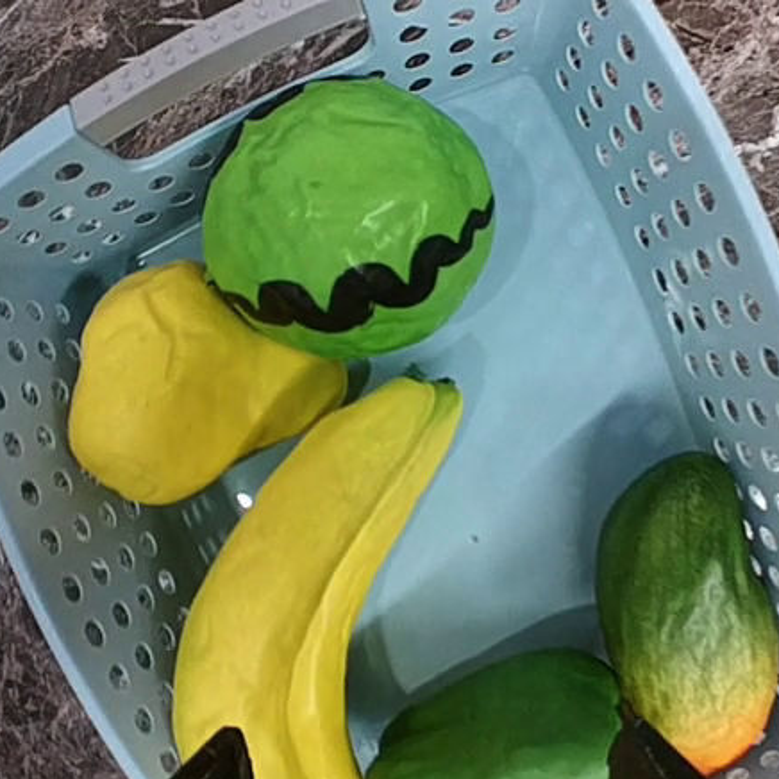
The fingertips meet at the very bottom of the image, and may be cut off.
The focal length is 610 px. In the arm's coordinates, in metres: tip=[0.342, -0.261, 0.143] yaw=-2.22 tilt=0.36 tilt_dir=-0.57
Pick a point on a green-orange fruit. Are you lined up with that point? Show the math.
Green-orange fruit: at (688, 610)
Spot straight below the gripper: (441, 561)
Offset right in the picture ≈ 0.074 m
Offset up in the picture ≈ -0.005 m
Picture right, in the arm's axes = (cos(yaw), sin(yaw)) = (cos(-2.22), sin(-2.22)) = (-0.605, -0.797)
Picture up, in the arm's axes = (-sin(yaw), cos(yaw)) = (0.797, -0.605)
Move = offset right × picture right + offset up × picture up = 0.074 × (-0.605, -0.797) + (-0.005) × (0.797, -0.605) = (-0.049, -0.056) m
New position = tip + move = (0.342, -0.261) + (-0.049, -0.056) = (0.293, -0.317) m
Distance to move = √((-0.049)² + (-0.056)²) = 0.074 m
Lined up (within 0.02 m)? 0.074 ≥ 0.02, so no
